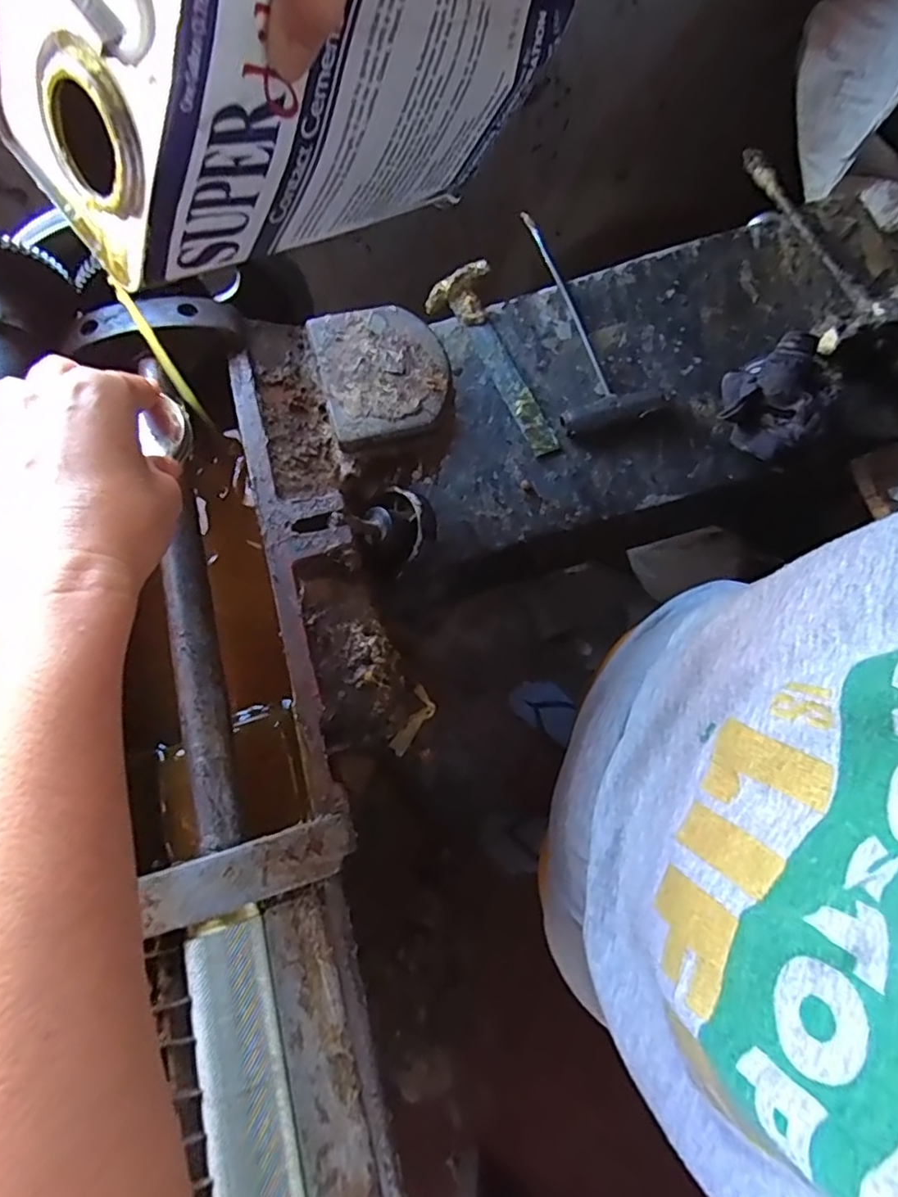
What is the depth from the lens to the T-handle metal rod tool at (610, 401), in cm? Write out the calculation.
Edge pixels: (520, 214), (668, 409)
True size across the view: about 23.0 cm
Size in pixels = sqrt((668 - 520)^2 + (409 - 214)^2) = 245 px
Focal length: about 620 px
Distance from the camera = focal length * true size / size in pixels = 620 * 23.0 / 245 = 58.2 cm
